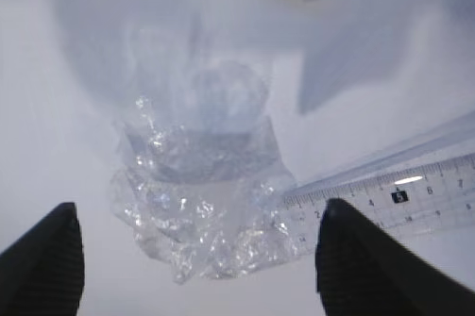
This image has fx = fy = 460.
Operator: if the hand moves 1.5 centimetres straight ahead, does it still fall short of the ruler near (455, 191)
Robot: Yes.
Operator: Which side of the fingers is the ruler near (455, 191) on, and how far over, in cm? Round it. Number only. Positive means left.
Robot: -9
